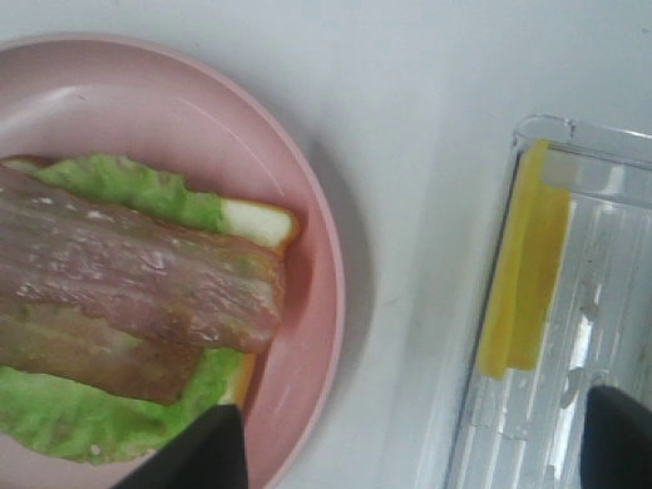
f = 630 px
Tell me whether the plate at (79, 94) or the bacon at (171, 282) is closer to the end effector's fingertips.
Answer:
The bacon.
